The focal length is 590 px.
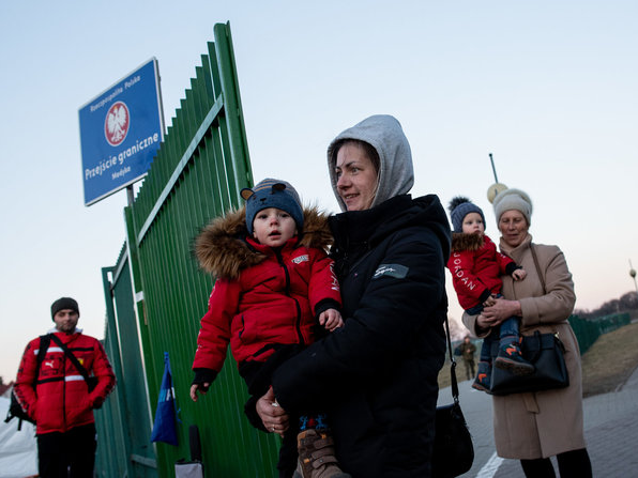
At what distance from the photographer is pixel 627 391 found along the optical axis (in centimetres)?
1188

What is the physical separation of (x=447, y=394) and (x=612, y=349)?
628 inches

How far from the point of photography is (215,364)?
2.22 metres

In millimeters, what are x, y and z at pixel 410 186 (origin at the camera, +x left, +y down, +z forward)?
(-362, -207, 2322)

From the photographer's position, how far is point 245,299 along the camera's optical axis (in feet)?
7.27

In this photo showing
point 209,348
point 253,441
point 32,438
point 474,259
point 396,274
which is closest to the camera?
point 396,274

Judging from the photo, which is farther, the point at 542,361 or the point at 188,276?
the point at 188,276

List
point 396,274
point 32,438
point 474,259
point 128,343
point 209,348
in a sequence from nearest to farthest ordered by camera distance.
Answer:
point 396,274
point 209,348
point 474,259
point 128,343
point 32,438

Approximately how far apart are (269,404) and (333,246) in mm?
736

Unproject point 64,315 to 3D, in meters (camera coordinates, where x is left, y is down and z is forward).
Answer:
(2.49, 0.76, 5.78)

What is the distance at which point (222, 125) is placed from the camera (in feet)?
10.3

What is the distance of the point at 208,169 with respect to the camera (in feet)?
11.4

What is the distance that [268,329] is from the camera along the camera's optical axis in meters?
2.04

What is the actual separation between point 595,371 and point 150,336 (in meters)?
16.3

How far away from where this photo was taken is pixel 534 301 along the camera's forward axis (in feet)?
11.2

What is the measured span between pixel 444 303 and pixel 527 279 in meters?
1.80

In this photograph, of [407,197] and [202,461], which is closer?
[407,197]

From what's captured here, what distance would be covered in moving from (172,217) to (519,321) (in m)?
2.53

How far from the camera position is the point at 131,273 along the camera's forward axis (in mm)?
5850

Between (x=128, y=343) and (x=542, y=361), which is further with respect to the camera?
(x=128, y=343)

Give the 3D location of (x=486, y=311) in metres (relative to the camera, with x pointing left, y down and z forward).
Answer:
(-1.00, 0.43, 3.49)

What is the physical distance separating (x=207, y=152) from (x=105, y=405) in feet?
26.8

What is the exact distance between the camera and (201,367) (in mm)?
2199
